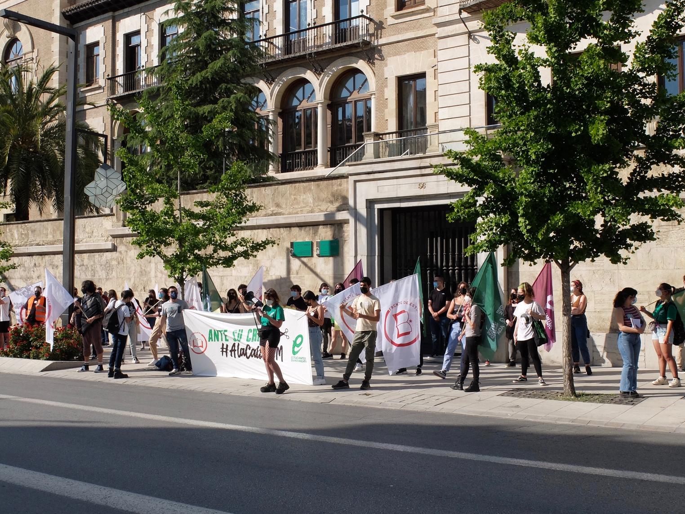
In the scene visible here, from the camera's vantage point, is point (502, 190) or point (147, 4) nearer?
point (502, 190)

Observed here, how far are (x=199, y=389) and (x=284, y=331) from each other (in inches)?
70.0

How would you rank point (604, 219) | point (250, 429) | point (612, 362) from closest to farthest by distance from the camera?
point (250, 429), point (604, 219), point (612, 362)

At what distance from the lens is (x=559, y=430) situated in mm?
9079

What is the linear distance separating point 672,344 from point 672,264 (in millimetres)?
3257

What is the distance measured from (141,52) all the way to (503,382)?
83.0 ft

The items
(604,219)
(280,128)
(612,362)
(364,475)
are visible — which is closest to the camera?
(364,475)

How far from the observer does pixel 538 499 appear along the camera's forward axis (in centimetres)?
593

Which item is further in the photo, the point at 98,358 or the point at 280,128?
the point at 280,128

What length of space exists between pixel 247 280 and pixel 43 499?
14.7 metres

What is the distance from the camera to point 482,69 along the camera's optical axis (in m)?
11.1

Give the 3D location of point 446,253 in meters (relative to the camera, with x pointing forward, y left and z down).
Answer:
(17.94, -2.47, -0.07)

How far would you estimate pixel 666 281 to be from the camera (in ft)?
49.6

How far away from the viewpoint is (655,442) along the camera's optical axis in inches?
329

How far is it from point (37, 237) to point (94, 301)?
43.7 feet

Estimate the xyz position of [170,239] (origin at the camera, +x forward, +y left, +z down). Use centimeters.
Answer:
(1687, 390, -41)

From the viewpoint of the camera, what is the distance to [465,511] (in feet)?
18.2

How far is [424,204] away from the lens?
17.8 m

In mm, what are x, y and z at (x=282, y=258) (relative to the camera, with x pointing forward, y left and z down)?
(19766, 1575, 48)

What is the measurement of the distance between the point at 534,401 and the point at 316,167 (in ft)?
59.6

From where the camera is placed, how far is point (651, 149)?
10.9 metres

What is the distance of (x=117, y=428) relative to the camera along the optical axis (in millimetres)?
8784
